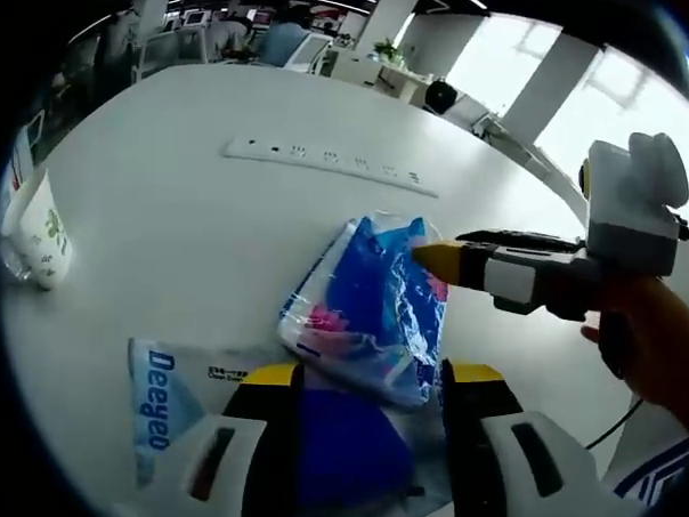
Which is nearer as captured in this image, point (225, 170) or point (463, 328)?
point (463, 328)

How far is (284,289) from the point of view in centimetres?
16.5

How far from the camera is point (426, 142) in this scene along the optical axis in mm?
469

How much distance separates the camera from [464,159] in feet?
1.666

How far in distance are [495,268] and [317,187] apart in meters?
0.188

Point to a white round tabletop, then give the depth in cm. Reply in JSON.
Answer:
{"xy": [183, 209], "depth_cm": 17.5}

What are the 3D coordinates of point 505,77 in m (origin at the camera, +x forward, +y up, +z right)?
(1.971, 2.449, 2.063)

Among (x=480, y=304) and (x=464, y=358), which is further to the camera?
(x=480, y=304)

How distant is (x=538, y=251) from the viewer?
0.366 feet

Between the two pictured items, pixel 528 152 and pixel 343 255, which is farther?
pixel 528 152

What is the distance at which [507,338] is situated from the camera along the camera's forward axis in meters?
0.201

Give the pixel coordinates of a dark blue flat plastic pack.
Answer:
(342, 449)

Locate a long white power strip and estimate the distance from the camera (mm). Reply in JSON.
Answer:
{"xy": [331, 163], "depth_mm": 281}

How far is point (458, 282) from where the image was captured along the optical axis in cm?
14.1

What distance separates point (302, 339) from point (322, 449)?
0.063 meters

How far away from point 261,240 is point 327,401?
0.127 meters

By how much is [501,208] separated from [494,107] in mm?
3102

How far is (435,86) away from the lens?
1719 mm

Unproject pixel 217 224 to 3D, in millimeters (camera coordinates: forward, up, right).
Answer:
(178, 28, -105)

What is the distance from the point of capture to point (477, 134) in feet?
7.105
